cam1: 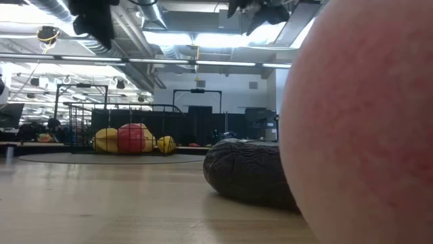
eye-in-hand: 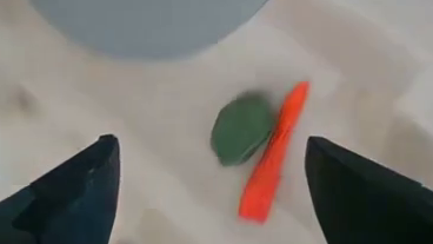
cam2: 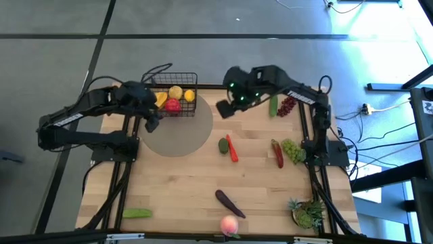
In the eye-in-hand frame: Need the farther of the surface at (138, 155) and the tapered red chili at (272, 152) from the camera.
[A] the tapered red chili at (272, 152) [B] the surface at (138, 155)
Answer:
B
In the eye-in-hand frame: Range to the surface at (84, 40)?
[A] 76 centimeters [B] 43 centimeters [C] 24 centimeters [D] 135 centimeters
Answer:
B
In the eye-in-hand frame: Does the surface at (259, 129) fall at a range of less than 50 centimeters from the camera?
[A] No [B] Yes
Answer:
B
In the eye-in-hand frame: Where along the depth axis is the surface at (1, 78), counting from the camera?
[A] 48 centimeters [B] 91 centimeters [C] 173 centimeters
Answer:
A
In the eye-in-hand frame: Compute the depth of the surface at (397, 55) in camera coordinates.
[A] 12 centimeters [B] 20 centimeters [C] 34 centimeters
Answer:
C
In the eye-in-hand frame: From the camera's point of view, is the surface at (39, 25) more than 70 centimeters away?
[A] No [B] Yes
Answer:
A
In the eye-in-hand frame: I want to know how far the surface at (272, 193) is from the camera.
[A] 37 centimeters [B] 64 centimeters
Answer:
A
